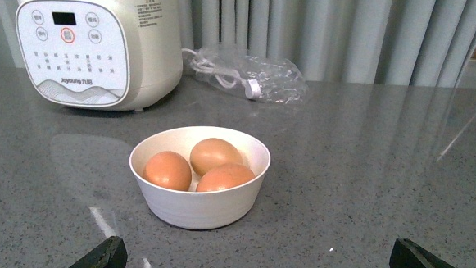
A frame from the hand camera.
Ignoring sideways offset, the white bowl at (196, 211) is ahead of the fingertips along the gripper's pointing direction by 12.3cm.
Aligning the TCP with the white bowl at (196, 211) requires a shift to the left.
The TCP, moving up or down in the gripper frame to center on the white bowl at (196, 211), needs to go 7.8cm down.
